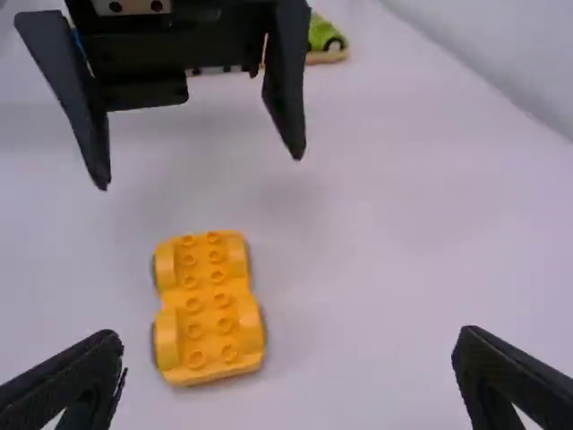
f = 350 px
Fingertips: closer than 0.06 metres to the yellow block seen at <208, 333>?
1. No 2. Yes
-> 1.
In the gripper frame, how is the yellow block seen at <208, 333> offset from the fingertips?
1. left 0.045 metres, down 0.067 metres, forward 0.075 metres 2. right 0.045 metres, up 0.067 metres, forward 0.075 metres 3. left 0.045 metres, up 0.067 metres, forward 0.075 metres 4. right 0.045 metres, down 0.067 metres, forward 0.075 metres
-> 1.
